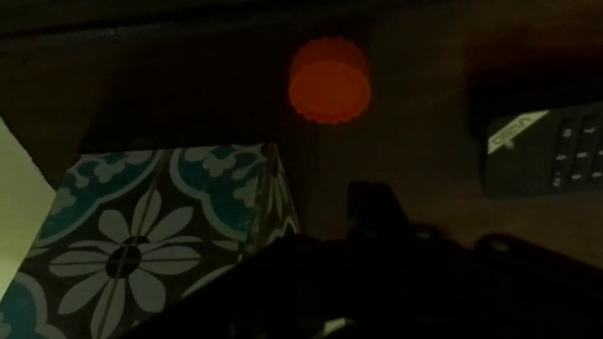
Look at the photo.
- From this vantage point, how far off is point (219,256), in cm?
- roughly 19.2cm
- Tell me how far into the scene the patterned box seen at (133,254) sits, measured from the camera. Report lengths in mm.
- roughly 199mm
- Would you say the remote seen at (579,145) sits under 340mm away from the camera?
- yes
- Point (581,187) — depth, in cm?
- roughly 19.5cm
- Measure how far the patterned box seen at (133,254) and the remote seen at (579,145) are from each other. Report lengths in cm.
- roughly 18.3cm
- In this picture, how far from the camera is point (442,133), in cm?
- roughly 22.2cm
